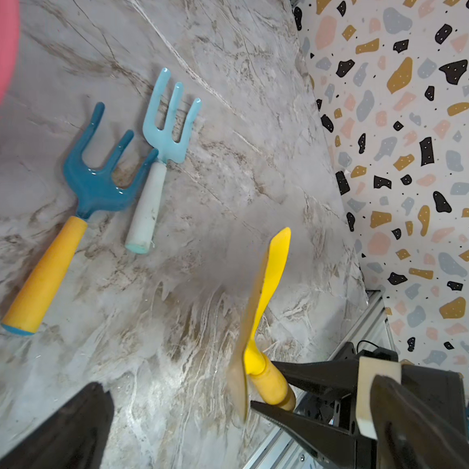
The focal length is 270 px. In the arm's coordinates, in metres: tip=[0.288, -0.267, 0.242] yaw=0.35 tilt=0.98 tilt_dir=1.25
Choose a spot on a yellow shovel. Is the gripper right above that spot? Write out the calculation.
Yellow shovel: at (268, 381)
Spot straight below the gripper: (79, 341)
Gap right in the picture ~ 0.091 m
Gap up in the picture ~ -0.022 m
Picture right, in the arm's axes = (cos(yaw), sin(yaw)) = (cos(0.35), sin(0.35)) = (0.939, 0.343)
Picture up, in the arm's axes = (-sin(yaw), cos(yaw)) = (-0.343, 0.939)
Move = gap right * picture right + gap up * picture up = 0.091 * (0.939, 0.343) + (-0.022) * (-0.343, 0.939) = (0.093, 0.011) m
Goal = tip + move = (0.288, -0.267) + (0.093, 0.011) = (0.381, -0.256) m
Distance to move = sqrt(0.093**2 + 0.011**2) = 0.094 m
Lined up (within 0.02 m)? 0.094 >= 0.02, so no
